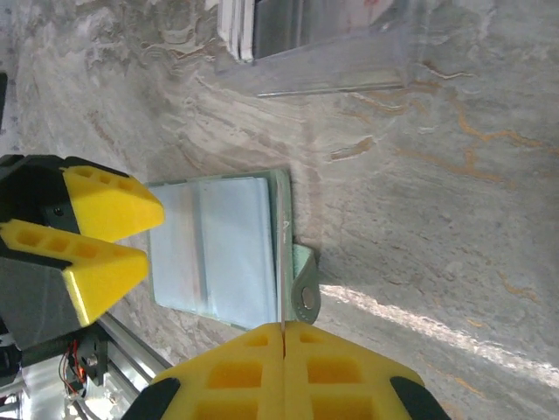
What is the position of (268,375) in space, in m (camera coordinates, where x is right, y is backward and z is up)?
(-0.002, -0.065, -0.032)

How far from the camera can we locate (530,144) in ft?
0.398

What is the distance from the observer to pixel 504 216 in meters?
0.128

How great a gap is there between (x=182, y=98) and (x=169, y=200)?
7.9 centimetres

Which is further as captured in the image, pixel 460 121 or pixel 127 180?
pixel 127 180

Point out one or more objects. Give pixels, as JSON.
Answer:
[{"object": "clear plastic stand", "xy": [350, 74]}]

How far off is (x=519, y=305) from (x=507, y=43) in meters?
0.097

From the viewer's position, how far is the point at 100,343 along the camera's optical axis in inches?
15.27

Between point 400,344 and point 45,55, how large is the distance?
0.548 m

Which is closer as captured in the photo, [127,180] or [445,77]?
[445,77]

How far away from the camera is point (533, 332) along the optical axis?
12.5 centimetres

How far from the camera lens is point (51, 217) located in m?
0.213

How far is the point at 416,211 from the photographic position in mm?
150

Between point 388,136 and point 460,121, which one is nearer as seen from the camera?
point 460,121

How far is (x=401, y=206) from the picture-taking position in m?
0.154

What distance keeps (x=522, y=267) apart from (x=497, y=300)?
1.6cm

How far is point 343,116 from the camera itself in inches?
6.69

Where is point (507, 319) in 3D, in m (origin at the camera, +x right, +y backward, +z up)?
(0.088, -0.130, -0.042)
